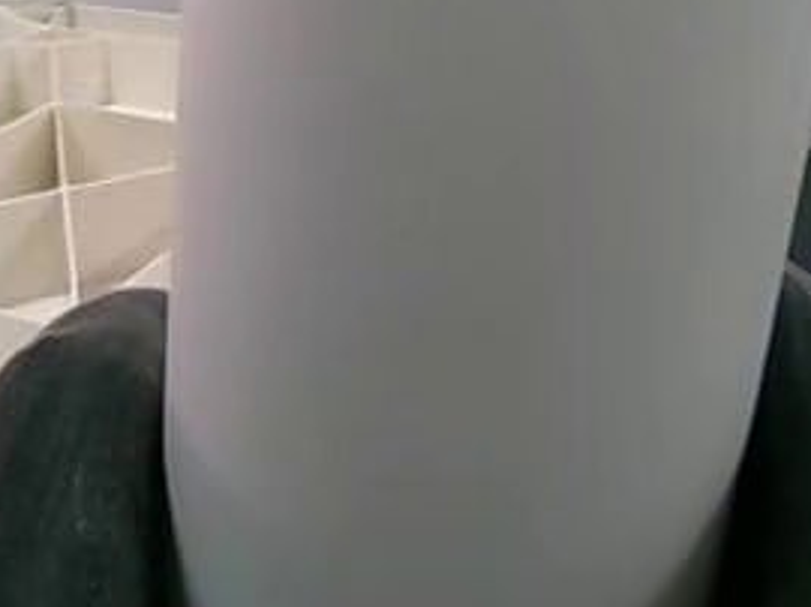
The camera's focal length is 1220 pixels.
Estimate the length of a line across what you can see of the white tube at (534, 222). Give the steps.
Physical size ≈ 3.2 cm
Opposite edges: (180, 207), (786, 234)
Size in pixels = sqrt((786 - 180)^2 + (234 - 207)^2) = 607 px
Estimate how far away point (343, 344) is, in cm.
5.9
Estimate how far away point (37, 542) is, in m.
0.060
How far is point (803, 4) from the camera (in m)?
0.059
